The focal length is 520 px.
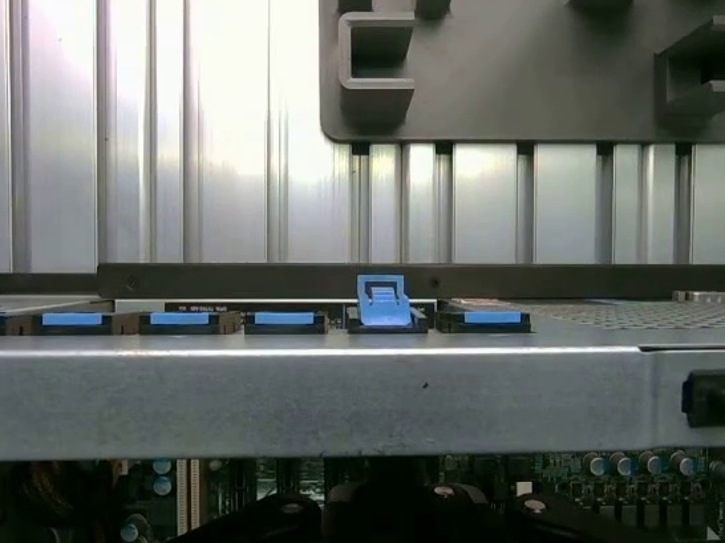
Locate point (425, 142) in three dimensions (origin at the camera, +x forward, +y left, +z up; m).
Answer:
(0.254, -0.031, 0.062)

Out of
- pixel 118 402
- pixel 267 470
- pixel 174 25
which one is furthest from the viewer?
pixel 174 25

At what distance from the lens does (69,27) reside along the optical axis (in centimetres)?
25.1

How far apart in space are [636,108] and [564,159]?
0.139 ft

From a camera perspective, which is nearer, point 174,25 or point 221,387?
point 221,387

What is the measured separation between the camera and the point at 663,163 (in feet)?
0.84

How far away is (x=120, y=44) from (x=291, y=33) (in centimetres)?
8.2

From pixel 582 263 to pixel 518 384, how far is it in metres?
0.19

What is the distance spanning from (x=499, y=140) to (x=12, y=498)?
243 millimetres

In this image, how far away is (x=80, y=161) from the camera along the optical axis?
250 mm

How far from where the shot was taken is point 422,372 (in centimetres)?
8.1

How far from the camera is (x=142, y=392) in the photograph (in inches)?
3.16

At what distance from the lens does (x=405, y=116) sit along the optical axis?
24.1cm

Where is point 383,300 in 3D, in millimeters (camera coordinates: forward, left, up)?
(116, -5, -7)

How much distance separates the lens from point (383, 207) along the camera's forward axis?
25.4cm

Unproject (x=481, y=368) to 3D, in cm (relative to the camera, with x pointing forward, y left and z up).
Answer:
(8.1, -1.9, -1.5)

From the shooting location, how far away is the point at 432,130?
0.25m

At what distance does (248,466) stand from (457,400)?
175 mm

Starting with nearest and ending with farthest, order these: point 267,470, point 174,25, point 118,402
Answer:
point 118,402 → point 267,470 → point 174,25

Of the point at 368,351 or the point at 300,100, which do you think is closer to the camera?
the point at 368,351

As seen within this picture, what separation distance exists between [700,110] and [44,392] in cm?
27.9

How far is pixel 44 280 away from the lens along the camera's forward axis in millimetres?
248

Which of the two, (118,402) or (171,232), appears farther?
(171,232)
